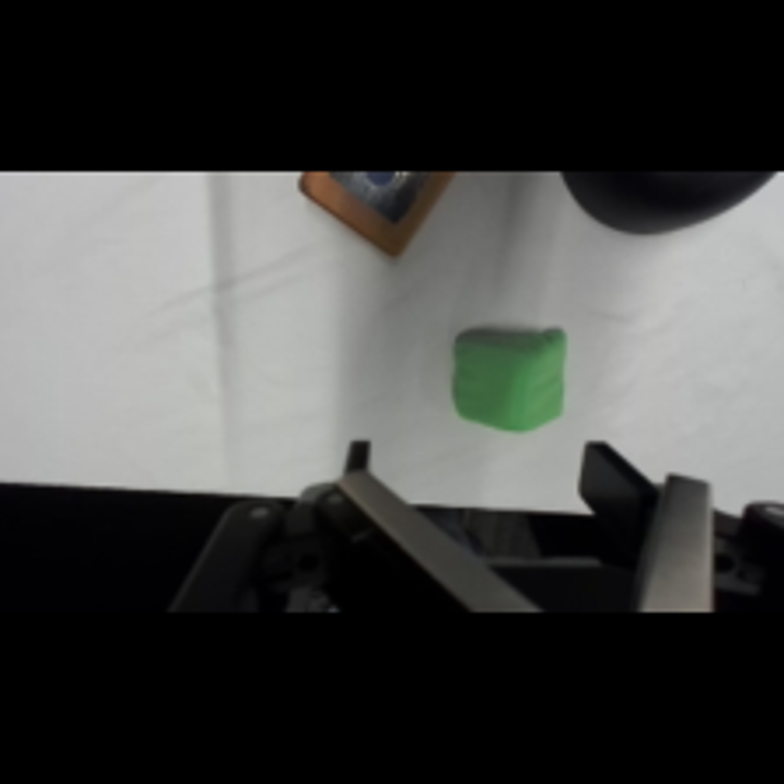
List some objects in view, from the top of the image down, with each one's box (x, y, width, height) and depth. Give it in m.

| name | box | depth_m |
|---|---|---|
| black round object | [564, 172, 213, 62] | 0.315 |
| wooden picture frame | [301, 172, 154, 84] | 0.302 |
| green cube | [455, 329, 112, 101] | 0.354 |

